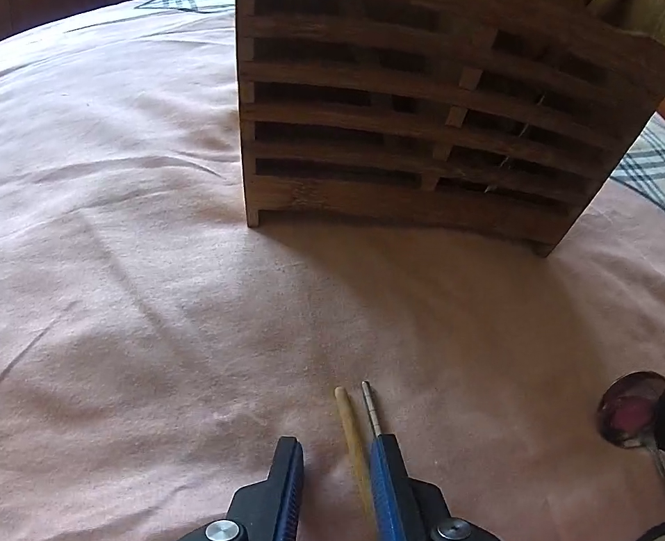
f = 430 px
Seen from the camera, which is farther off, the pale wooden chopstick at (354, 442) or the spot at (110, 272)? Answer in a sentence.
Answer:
Of the pale wooden chopstick at (354, 442) and the spot at (110, 272), the one with the larger depth is the spot at (110, 272).
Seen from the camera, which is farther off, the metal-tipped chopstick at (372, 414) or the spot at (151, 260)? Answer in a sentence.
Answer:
Of the metal-tipped chopstick at (372, 414) and the spot at (151, 260), the one with the larger depth is the spot at (151, 260).
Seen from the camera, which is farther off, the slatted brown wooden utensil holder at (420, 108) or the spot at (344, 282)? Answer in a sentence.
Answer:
Of the slatted brown wooden utensil holder at (420, 108) and the spot at (344, 282), the one with the larger depth is the spot at (344, 282).
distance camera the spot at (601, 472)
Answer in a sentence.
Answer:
The camera sees the spot at (601, 472) at a depth of 13.1 centimetres.
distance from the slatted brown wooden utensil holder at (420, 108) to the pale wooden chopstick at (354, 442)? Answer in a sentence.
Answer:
The distance separating the slatted brown wooden utensil holder at (420, 108) and the pale wooden chopstick at (354, 442) is roughly 11.8 centimetres.
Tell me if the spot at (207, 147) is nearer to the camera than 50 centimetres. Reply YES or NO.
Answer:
YES
